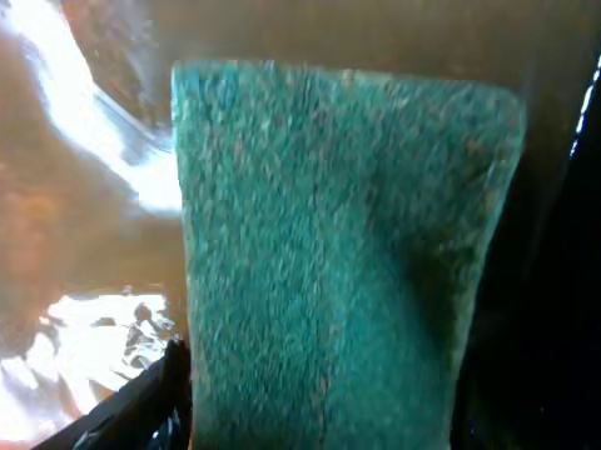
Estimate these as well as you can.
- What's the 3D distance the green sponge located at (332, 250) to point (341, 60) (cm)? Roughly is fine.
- It's about 4 cm.
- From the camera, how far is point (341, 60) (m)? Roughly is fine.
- I'd estimate 0.08 m.
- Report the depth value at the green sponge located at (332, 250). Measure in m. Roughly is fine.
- It's 0.07 m away.
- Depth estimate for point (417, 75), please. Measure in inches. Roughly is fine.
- 3 in.
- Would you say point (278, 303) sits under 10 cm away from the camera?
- yes
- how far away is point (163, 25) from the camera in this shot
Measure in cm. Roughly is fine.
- Looks like 8 cm.
